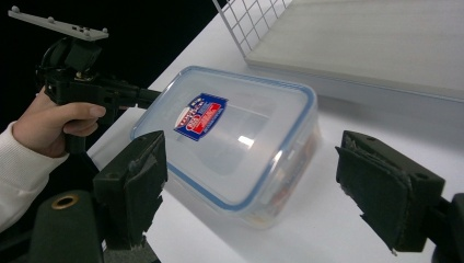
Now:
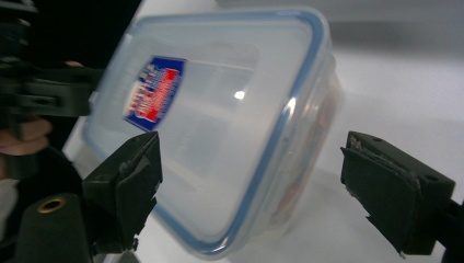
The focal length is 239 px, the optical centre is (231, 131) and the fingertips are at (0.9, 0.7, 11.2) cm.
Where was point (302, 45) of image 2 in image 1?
[301, 105]
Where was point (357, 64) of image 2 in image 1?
[333, 122]
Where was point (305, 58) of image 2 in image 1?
[301, 113]
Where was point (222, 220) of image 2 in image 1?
[240, 195]
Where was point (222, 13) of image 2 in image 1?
[252, 76]
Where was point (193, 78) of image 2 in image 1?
[229, 113]
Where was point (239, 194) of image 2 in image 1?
[251, 184]
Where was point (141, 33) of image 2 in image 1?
[191, 76]
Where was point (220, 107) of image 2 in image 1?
[245, 135]
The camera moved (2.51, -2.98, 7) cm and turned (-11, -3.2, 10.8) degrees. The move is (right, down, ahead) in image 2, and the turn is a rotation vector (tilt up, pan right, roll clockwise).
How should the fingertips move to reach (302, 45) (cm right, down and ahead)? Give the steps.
Match in image 1: (301, 105)
Lens distortion: small
Without the rotation = (301, 105) rotated by (11, 3.2, -10.8) degrees = (308, 41)
Parallax in x = 308 - 302 = 6 px, too small to triangulate
Depth by eye ~ 10.4 cm
Right of the camera = (x - centre x) * depth / focal length = (302 - 231) * 10.4 / 239 = 3.1 cm
Down from the camera = (y - centre y) * depth / focal length = (45 - 131) * 10.4 / 239 = -3.7 cm
Offset = (right, down, depth) - fingertips = (3.1, -3.7, 10.4) - (0.9, 0.7, 11.2) = (2.2, -4.4, -0.8) cm
Between the fingers? no
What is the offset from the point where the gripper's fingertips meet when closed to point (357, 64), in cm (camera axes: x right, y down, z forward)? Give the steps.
Match in image 1: (333, 122)
Lens distortion: small
Without the rotation = (333, 122) rotated by (11, 3.2, -10.8) degrees = (345, 53)
Parallax in x = 345 - 357 = -12 px
Pixels from centre = 345 - 231 = 114 px
Depth = (focal length * move right - pixels from centre * move ahead) / parallax = (239 * 2.51 - 114 * 7) / (-12) = (599.89 - 798) / (-12) = -198.11 / (-12) = 16.5 cm
Right of the camera = (x - centre x) * depth / focal length = (357 - 231) * 16.5 / 239 = 8.7 cm
Down from the camera = (y - centre y) * depth / focal length = (64 - 131) * 16.5 / 239 = -4.6 cm
Offset = (right, down, depth) - fingertips = (8.7, -4.6, 16.5) - (0.9, 0.7, 11.2) = (7.8, -5.3, 5.3) cm
Between the fingers? no
